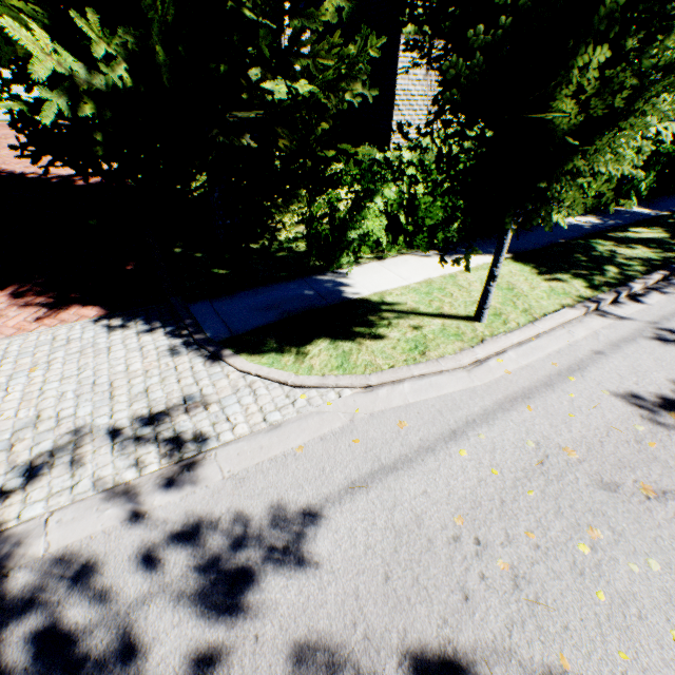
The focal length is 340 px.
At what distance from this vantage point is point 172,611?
7.61ft

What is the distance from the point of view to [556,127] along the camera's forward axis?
2.84 m

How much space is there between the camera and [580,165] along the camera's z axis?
2.97 m

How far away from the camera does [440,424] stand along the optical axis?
12.1 ft

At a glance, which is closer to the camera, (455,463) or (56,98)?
(455,463)

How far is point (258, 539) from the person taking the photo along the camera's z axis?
270cm

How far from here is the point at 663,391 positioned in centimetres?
420

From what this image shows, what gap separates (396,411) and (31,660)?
130 inches

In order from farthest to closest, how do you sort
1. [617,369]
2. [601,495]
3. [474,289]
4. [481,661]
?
[474,289] → [617,369] → [601,495] → [481,661]

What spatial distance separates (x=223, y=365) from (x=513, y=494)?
138 inches

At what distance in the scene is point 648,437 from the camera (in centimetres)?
363

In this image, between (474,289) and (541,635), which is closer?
(541,635)

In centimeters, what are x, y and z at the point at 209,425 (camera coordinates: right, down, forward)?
(-136, 94, 359)

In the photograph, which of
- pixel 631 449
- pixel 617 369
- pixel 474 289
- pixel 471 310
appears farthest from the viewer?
pixel 474 289

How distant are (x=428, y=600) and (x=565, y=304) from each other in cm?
522

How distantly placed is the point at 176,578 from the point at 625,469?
411cm

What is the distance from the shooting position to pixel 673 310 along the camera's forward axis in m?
5.84

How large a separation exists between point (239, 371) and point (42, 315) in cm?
358

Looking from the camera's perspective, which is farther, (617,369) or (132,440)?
(617,369)

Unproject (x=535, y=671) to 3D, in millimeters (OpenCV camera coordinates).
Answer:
(1237, 2088, 2111)

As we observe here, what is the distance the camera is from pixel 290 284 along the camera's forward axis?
614 centimetres

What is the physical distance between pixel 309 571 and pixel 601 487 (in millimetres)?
2754

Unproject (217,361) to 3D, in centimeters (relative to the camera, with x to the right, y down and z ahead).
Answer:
(-157, 31, 442)
